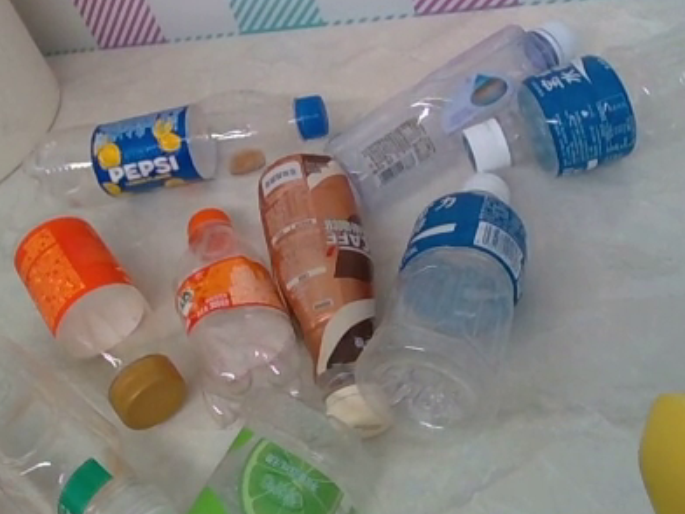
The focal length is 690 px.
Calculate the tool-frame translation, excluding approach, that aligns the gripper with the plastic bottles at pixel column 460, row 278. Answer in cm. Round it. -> 8 cm to the right / 11 cm down.
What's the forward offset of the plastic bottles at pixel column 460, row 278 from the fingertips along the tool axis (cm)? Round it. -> About 20 cm.
